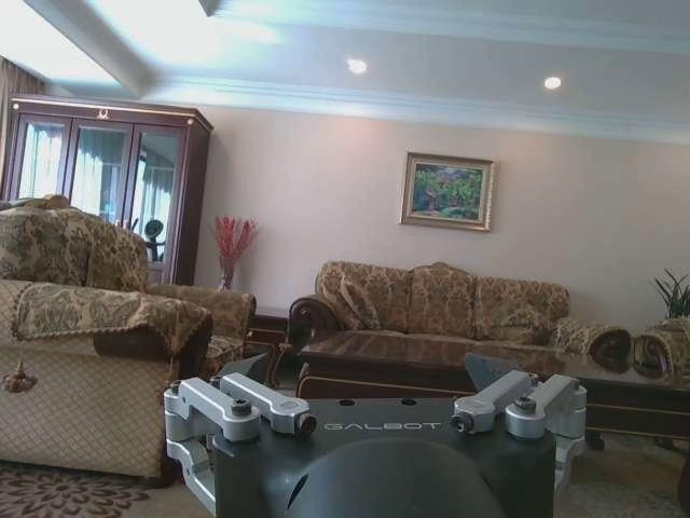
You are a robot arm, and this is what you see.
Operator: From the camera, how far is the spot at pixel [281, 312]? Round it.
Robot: about 316 cm
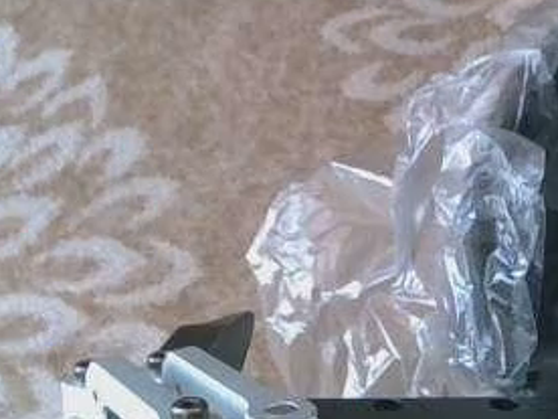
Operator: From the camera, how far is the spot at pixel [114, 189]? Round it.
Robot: about 50 cm
